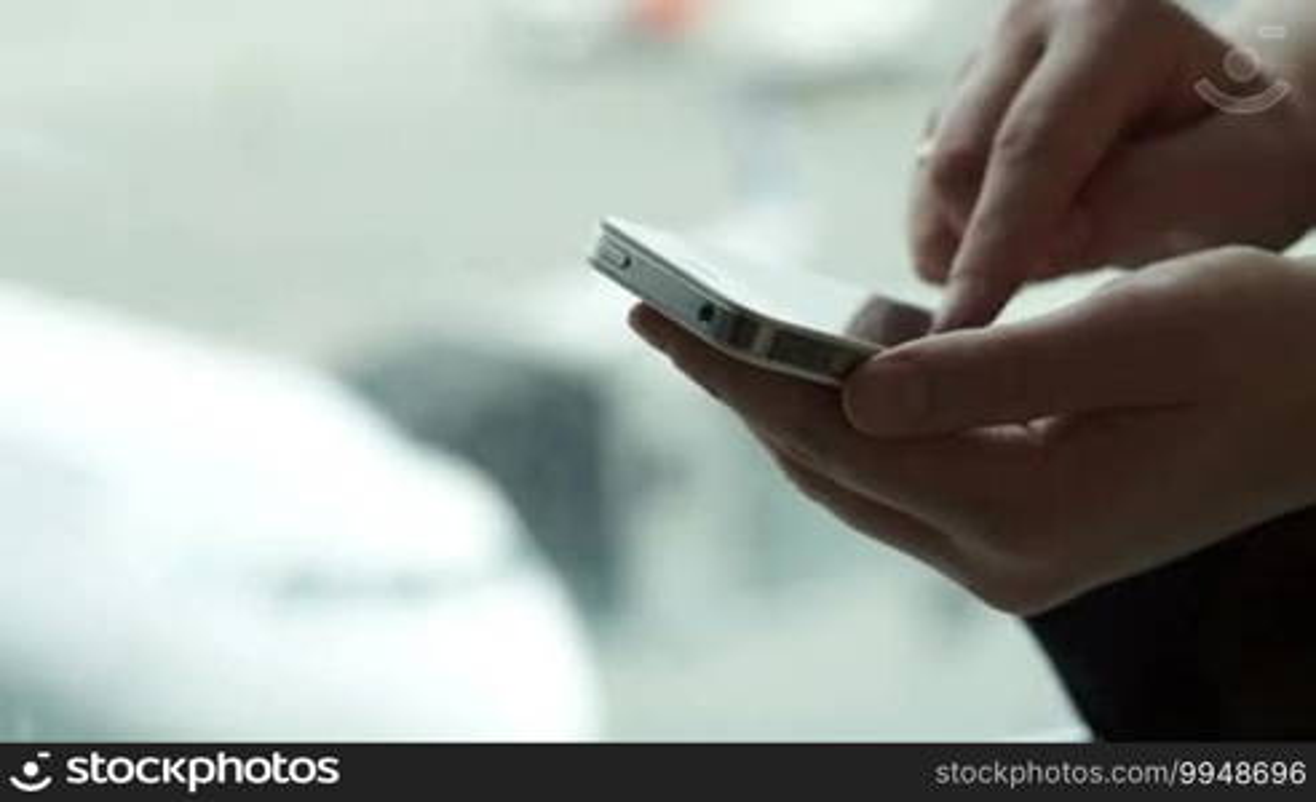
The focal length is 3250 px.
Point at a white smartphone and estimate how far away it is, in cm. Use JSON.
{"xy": [755, 303], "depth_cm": 71.9}
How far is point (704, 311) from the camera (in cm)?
70.3
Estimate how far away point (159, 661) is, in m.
0.927
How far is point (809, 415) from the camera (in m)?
0.713
